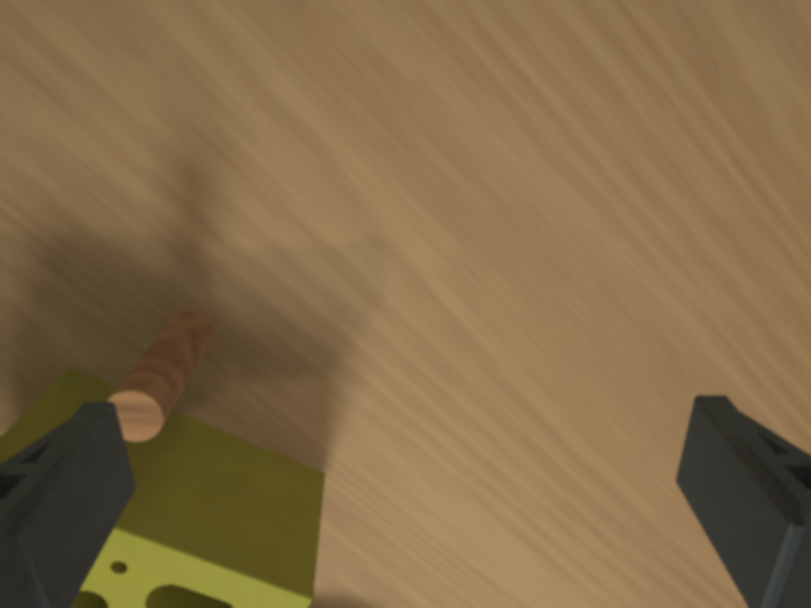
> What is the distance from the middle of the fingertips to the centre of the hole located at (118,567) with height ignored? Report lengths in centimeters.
13
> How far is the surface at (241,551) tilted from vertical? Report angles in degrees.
0
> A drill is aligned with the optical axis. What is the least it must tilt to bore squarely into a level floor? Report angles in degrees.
21
